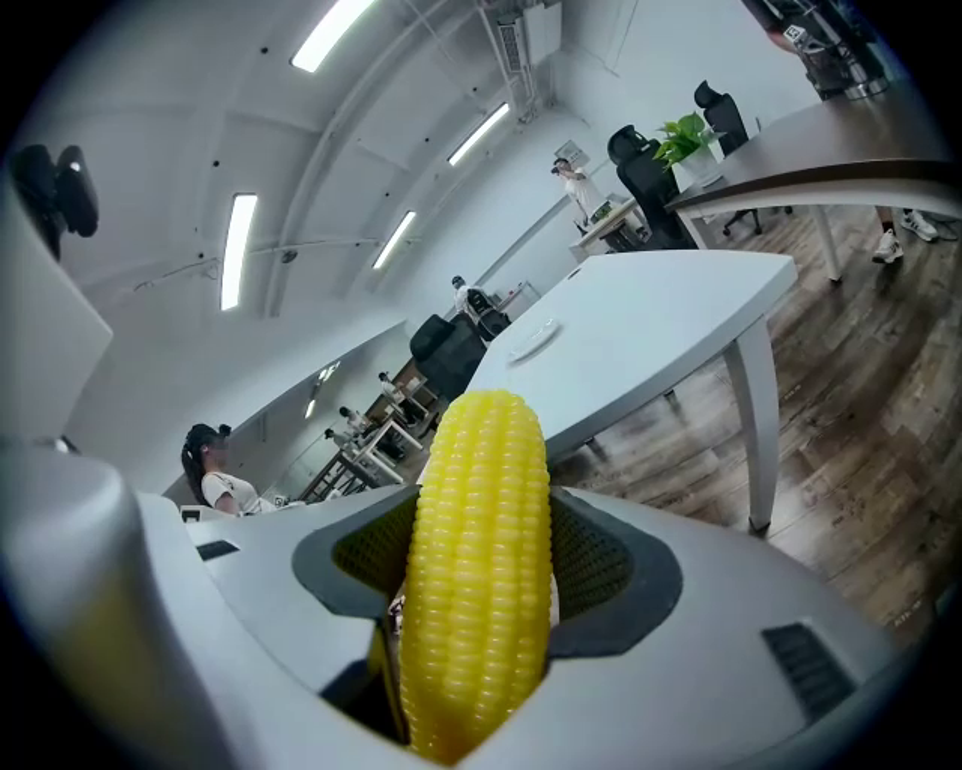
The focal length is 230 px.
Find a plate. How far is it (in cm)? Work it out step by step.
Pixel: (549, 327)
Edges: (512, 361), (558, 323)
Apparent span = √((558 − 512)² + (361 − 323)²) = 60 px
Actual span ≈ 12.6 cm
Distance = focal length × actual span ÷ apparent span = 230 × 12.6 ÷ 60 = 48.3 cm
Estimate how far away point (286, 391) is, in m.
2.81
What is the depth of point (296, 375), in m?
3.02
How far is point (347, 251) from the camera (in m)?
3.52
